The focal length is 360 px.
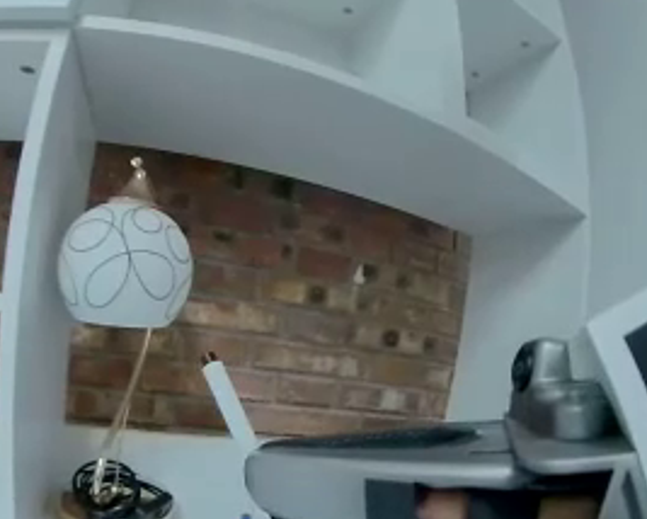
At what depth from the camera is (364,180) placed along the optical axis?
594mm

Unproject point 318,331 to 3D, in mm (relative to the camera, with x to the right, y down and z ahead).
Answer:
(-6, 126, 662)

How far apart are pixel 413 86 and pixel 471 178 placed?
5.64 inches

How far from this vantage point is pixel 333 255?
0.694m

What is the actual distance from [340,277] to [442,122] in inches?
13.37

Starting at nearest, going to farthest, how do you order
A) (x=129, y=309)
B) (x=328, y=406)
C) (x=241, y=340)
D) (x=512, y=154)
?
(x=129, y=309), (x=512, y=154), (x=241, y=340), (x=328, y=406)

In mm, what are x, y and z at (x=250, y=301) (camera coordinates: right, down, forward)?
(-120, 69, 612)

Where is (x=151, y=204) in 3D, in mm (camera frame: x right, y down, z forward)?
(-156, -58, 327)

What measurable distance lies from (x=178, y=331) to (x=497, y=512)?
1.784ft

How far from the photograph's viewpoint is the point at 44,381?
288 mm

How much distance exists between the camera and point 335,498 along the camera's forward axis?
10.6 cm

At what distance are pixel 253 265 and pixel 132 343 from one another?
241mm

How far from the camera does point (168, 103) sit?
40.6 centimetres

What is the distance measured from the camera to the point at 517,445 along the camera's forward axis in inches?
3.85

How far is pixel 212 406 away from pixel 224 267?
0.236 metres

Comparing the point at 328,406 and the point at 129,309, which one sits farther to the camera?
the point at 328,406

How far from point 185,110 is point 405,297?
0.527m

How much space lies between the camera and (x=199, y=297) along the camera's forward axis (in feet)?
1.884

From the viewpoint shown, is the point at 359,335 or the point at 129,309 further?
the point at 359,335

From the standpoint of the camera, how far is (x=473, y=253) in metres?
0.757

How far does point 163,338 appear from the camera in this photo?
0.536 m

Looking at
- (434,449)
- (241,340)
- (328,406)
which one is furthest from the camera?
(328,406)

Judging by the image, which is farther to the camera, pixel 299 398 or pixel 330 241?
pixel 330 241
